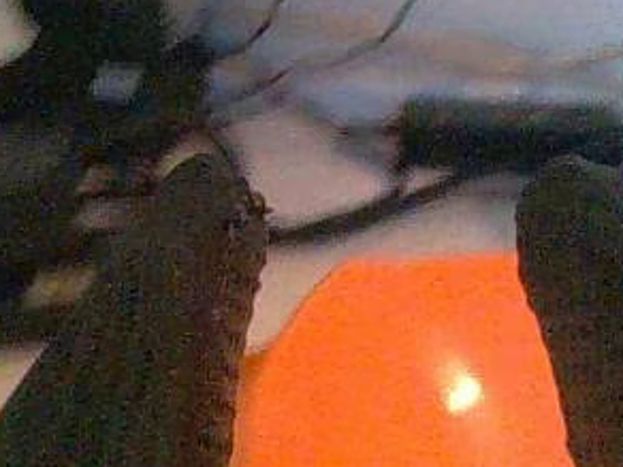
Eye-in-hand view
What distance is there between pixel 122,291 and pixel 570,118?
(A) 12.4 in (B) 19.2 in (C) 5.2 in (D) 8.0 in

B

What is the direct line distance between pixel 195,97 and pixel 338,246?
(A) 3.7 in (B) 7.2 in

B

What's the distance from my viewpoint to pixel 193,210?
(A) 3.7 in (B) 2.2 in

A

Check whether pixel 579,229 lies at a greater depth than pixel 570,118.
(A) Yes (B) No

B

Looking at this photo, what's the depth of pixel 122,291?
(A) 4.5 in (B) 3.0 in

B

